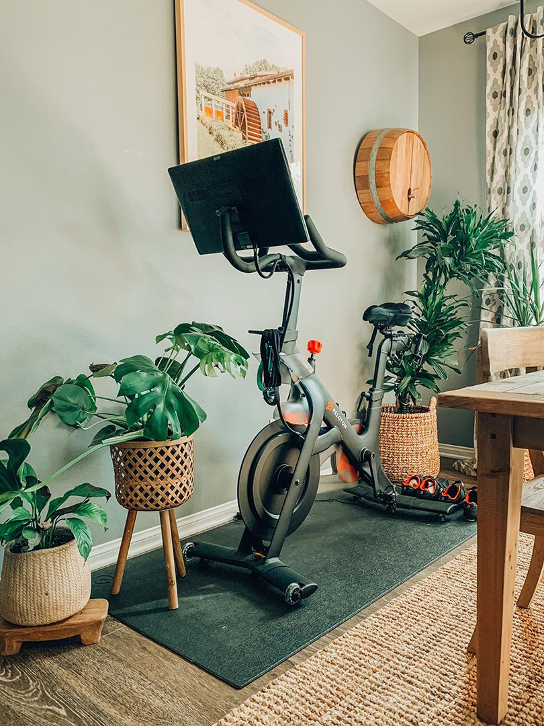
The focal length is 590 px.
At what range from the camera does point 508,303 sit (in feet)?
10.4

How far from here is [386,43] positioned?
11.5 feet

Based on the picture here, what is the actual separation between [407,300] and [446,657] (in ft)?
7.80

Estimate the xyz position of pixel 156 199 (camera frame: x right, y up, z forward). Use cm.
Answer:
(-45, 64, 233)

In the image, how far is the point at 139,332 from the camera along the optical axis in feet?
7.52

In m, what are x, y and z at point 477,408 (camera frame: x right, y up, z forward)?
(0.42, -0.09, 1.22)

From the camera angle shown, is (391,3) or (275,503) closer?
(275,503)

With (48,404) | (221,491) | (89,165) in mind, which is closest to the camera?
(48,404)

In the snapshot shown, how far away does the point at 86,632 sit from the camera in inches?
64.2

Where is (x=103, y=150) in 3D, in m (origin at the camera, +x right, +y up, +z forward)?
(-0.61, 0.76, 2.14)

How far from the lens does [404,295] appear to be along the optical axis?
149 inches

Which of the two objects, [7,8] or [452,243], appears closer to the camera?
[7,8]

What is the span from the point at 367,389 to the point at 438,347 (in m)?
0.53

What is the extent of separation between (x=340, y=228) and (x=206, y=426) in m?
1.38

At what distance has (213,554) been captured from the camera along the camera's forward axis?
210cm

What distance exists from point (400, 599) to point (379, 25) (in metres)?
3.14

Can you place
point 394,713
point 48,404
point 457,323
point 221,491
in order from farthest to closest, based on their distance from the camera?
point 457,323 > point 221,491 > point 48,404 > point 394,713

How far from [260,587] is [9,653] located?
77cm

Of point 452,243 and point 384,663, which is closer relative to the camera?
point 384,663

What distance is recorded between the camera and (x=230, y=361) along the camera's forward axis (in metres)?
1.86

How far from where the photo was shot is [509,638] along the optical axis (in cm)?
133

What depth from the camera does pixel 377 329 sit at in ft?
9.37

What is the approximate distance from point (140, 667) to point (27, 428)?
0.70m
